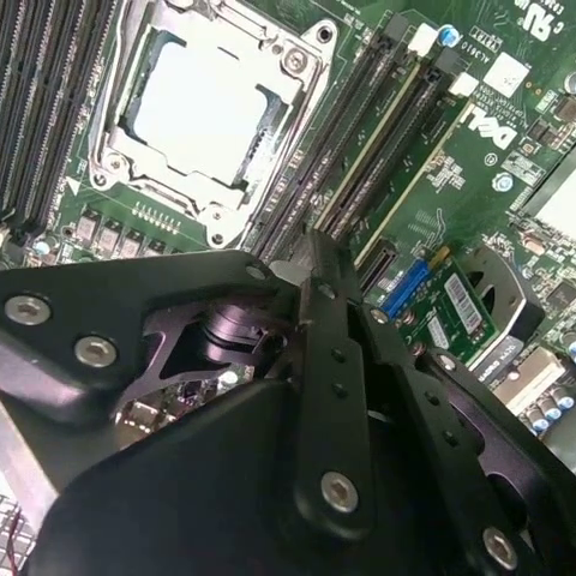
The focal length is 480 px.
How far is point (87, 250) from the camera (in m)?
0.222
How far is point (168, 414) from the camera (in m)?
0.252
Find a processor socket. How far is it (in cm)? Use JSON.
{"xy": [211, 89], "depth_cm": 17.7}
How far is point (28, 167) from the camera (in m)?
0.197
